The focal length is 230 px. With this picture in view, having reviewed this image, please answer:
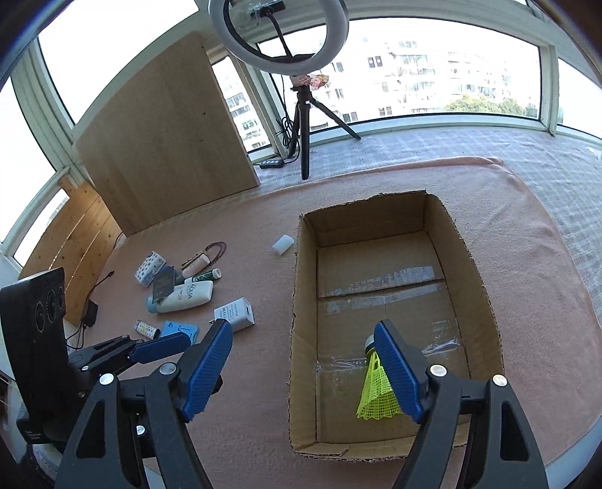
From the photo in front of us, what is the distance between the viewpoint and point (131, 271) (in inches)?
19.37

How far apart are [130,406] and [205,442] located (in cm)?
23.2

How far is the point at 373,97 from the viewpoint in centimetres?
45.9

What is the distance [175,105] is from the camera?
14.53 inches

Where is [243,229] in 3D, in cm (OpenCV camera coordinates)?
(-10.8, -5.8, 41.3)

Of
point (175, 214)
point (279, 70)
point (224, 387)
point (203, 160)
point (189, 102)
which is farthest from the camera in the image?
point (175, 214)

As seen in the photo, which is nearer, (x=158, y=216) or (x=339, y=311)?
(x=339, y=311)

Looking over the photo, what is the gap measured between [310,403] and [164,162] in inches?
22.97

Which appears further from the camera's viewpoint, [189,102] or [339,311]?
[189,102]

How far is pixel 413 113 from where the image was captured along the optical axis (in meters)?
0.468

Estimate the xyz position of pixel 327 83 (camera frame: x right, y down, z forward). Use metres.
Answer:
(0.063, -0.434, 0.444)

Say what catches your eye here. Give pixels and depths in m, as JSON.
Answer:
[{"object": "box", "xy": [485, 297], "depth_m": 0.148}]

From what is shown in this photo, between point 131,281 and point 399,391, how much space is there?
60.4 centimetres

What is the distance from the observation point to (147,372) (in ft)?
0.934

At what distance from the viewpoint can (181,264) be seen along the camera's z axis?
399 millimetres

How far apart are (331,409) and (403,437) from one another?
7.8cm

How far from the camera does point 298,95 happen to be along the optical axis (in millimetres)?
378

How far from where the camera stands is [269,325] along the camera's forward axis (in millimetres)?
277
